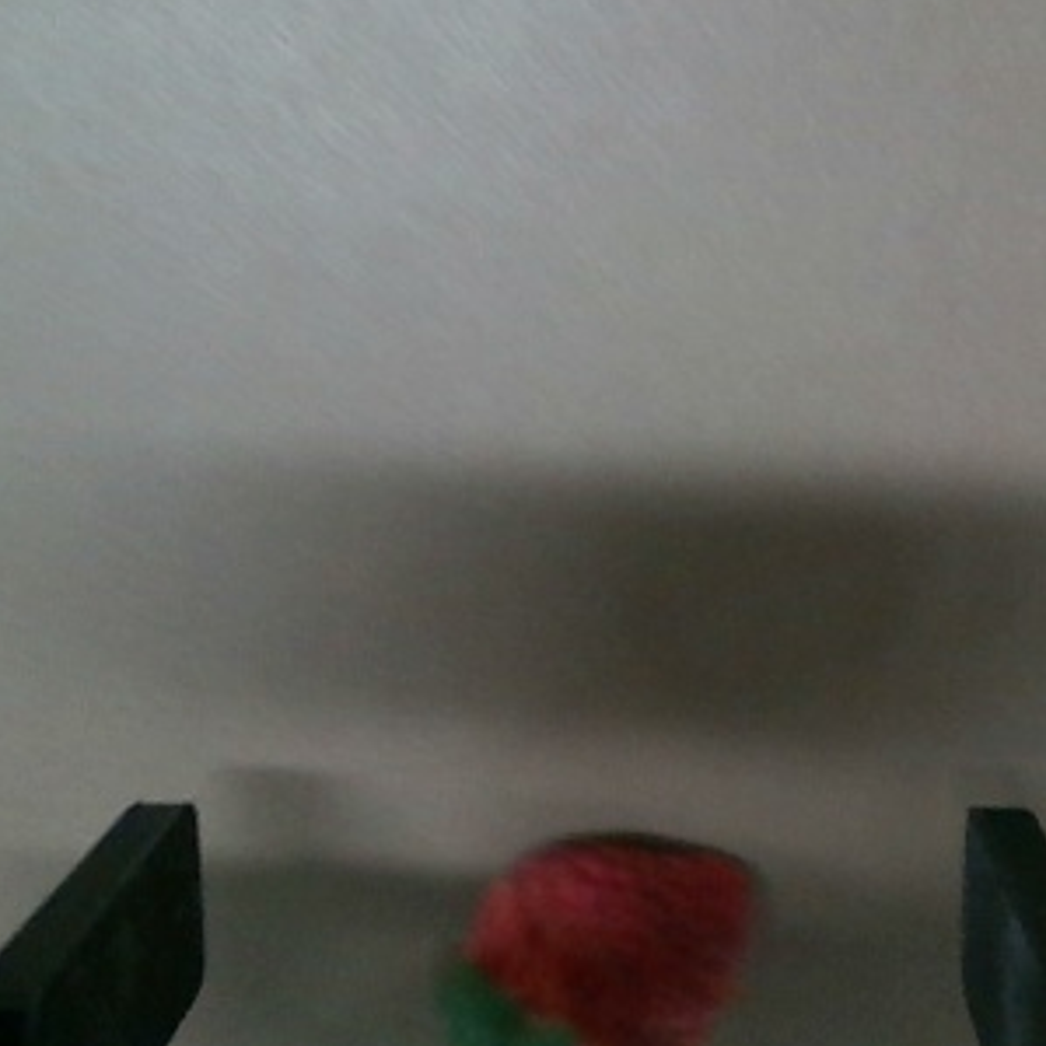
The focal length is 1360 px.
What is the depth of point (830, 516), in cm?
17.4
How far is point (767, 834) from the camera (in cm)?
17.5
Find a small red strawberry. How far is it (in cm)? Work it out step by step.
Pixel: (592, 981)
Endpoints: (474, 925), (705, 1035)
Span in pixels = √((705 − 474)² + (1035 − 925)²) = 256 px
Real span ≈ 3.1 cm
Distance from the camera = focal length × real span ÷ span in pixels = 1360 × 3.1 ÷ 256 = 16.5 cm
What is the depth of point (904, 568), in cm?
17.5
